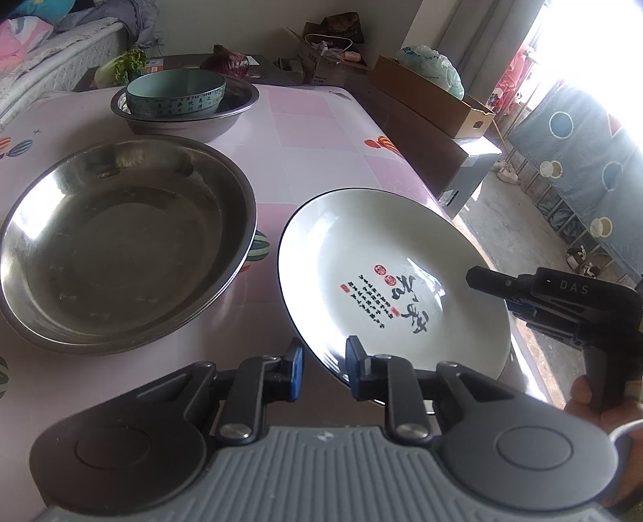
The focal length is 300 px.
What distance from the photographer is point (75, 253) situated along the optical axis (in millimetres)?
161

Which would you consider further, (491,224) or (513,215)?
(513,215)

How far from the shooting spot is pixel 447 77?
804 millimetres

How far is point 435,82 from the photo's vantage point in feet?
2.68

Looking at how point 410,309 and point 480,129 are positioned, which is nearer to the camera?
point 410,309

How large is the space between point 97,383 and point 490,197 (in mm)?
1954

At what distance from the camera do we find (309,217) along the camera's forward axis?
0.686 feet

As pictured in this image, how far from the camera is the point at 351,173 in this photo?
316 mm

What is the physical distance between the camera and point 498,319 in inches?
7.99

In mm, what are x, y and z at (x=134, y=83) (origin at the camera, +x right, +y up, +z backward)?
(-214, 212, -233)

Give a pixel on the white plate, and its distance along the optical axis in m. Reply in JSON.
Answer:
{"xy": [385, 277], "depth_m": 0.224}

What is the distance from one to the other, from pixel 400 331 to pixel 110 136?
0.36 meters

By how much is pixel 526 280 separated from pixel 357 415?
5.87 inches

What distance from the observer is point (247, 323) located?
7.03 inches

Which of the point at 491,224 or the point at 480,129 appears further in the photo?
the point at 491,224

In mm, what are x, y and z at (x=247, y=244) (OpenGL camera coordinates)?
(-45, 16, -170)

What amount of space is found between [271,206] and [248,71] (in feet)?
1.95

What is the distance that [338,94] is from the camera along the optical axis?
49.9 cm
